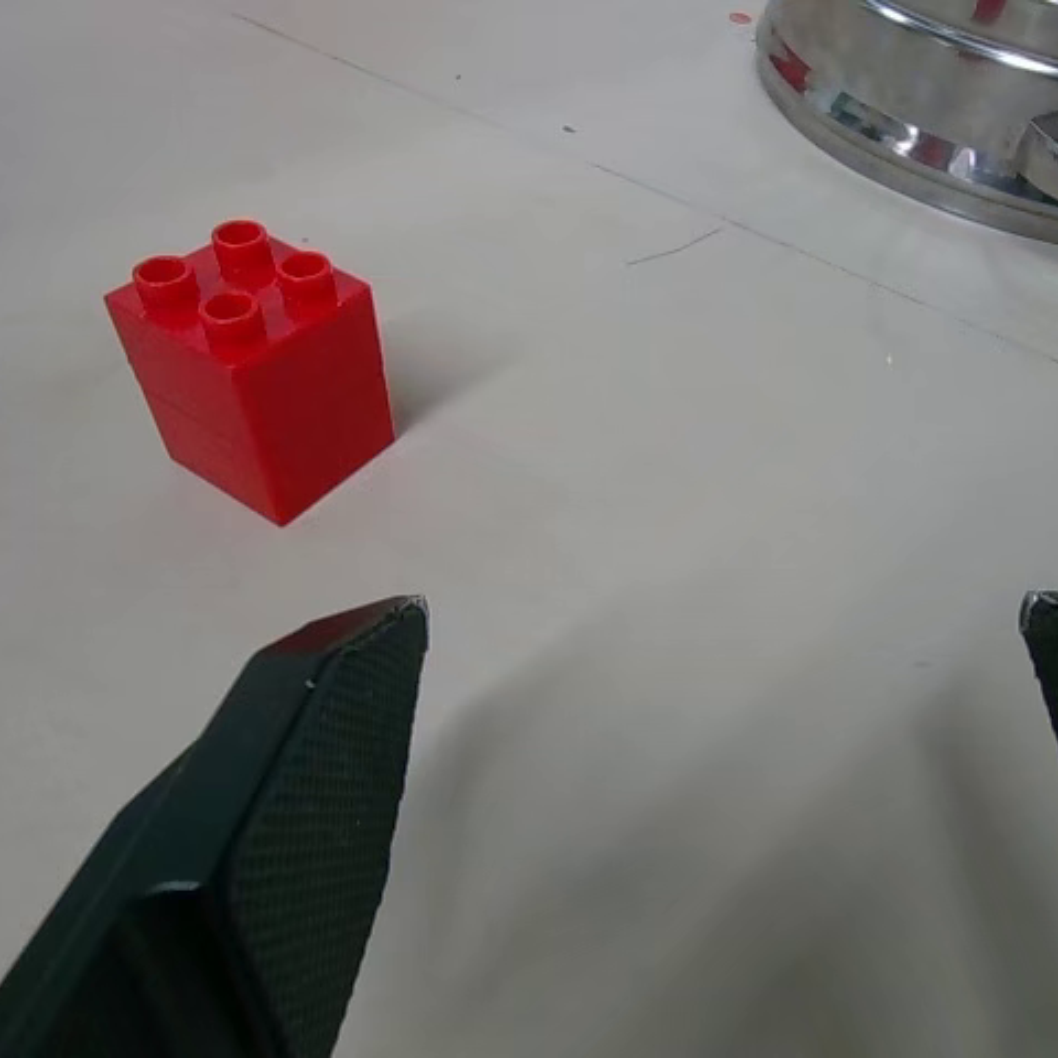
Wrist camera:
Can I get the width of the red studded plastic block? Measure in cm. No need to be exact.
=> Around 4 centimetres across.
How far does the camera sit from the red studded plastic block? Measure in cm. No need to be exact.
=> Roughly 14 centimetres.
